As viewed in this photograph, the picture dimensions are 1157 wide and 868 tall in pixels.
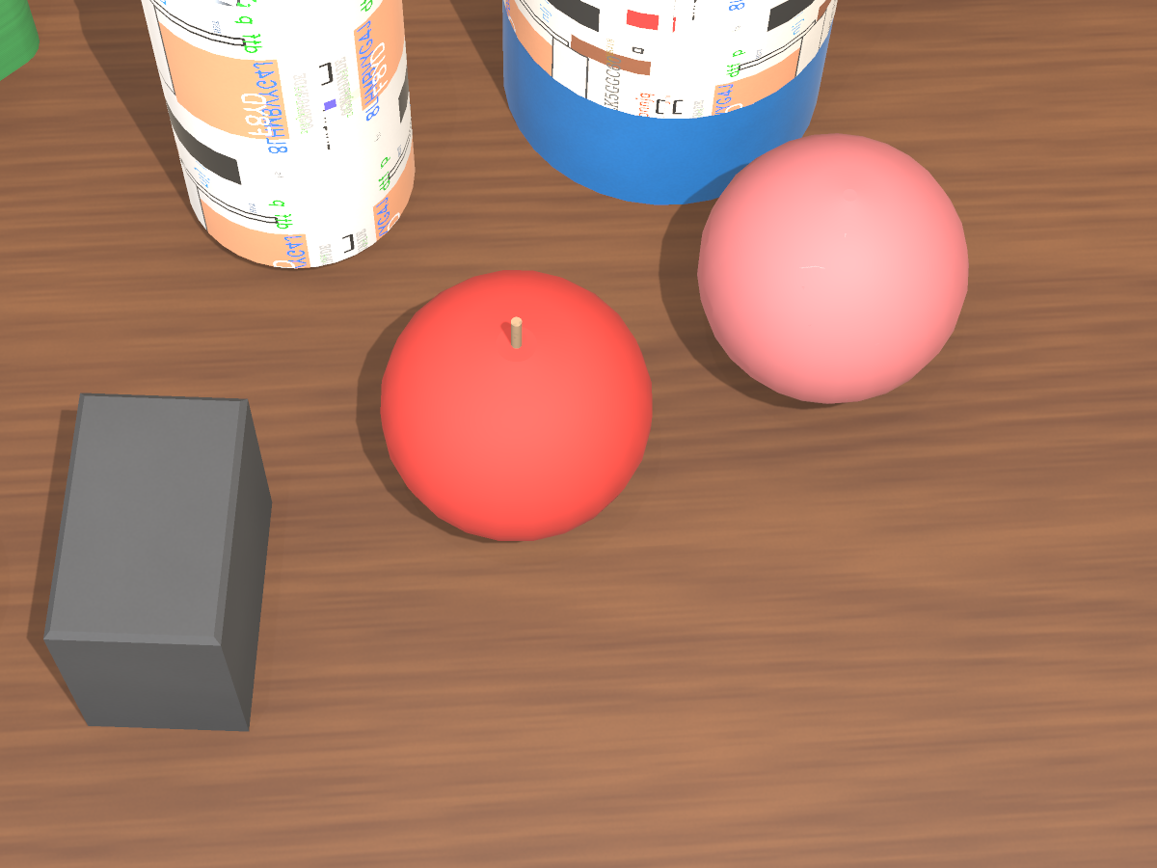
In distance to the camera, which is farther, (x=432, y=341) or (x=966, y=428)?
(x=966, y=428)

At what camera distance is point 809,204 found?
0.519 meters

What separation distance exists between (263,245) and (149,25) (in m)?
0.075

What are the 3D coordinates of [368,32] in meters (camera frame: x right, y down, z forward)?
(-0.048, -0.092, 0.507)

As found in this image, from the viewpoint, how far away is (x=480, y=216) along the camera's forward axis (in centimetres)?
59.3

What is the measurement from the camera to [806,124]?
0.605 m

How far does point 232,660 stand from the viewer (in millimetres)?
493

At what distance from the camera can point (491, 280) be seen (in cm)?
52.1

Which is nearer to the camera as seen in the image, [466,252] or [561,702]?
[561,702]

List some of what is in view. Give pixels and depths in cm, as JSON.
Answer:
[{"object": "block", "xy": [161, 562], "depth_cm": 48.2}]

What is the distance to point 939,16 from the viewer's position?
627 millimetres

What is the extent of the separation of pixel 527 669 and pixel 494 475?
0.056 m

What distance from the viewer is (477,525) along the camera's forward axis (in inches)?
20.46

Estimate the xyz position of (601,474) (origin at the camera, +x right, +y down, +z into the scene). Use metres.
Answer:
(0.005, 0.009, 0.513)

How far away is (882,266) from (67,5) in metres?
0.252

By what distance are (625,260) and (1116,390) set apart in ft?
0.434

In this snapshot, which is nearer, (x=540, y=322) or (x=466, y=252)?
(x=540, y=322)

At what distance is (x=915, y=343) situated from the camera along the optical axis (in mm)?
528
